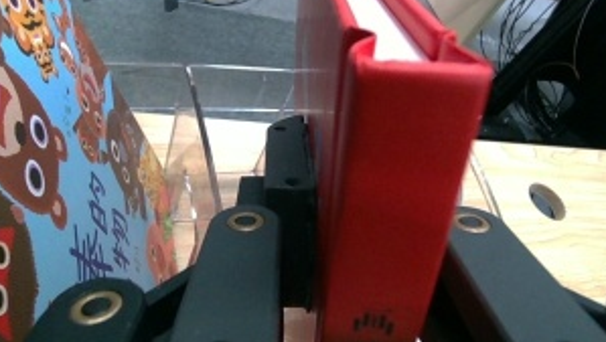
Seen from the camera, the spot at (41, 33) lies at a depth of 16.0 centimetres.
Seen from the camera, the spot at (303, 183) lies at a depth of 8.7 centimetres.
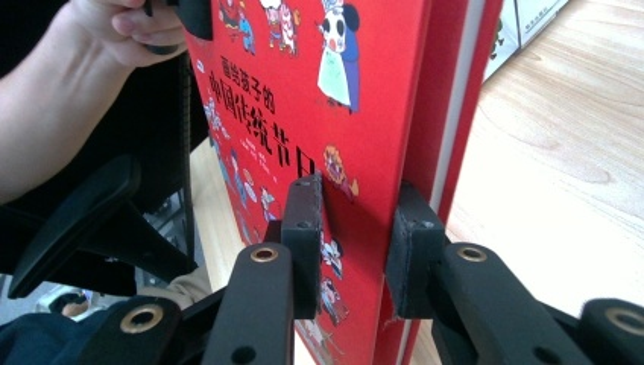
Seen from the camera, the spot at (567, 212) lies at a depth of 23.3 centimetres.
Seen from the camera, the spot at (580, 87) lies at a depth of 26.8 centimetres.
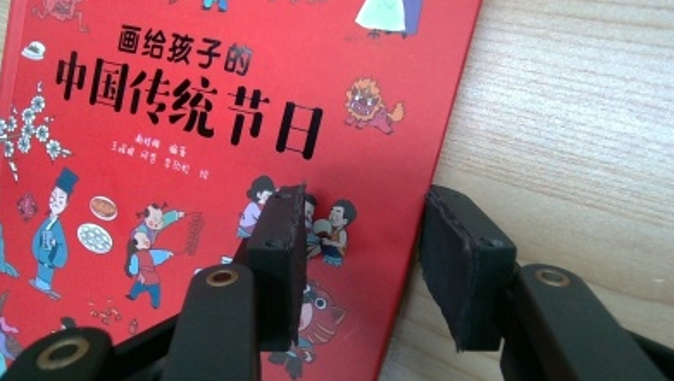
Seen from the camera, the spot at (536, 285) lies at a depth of 6.4 centimetres.
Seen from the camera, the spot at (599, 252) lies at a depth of 9.8 centimetres.
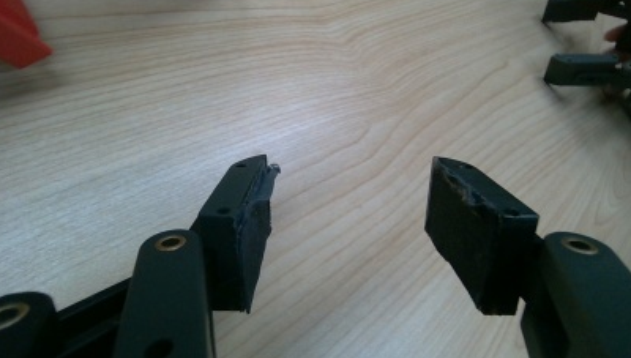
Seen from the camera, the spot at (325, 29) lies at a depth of 18.3 centimetres.
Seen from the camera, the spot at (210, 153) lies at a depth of 13.3 centimetres.
